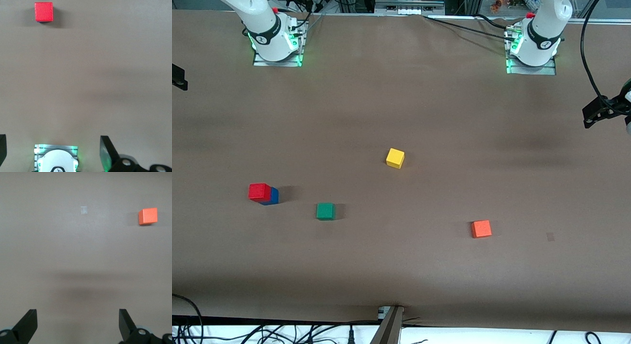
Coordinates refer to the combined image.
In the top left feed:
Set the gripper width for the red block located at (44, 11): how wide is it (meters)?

Around 0.054 meters, I'd say.

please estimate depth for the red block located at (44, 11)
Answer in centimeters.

45.9 centimeters or so.

